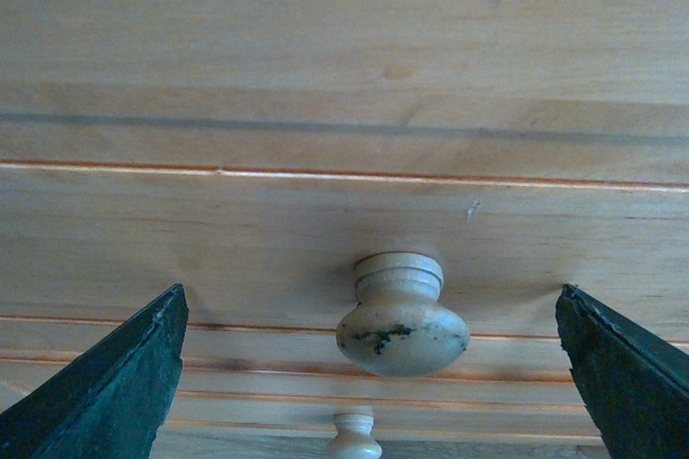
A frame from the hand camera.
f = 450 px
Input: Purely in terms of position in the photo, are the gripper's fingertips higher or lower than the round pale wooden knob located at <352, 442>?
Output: higher
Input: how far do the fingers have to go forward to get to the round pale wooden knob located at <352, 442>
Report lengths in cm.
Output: 5 centimetres
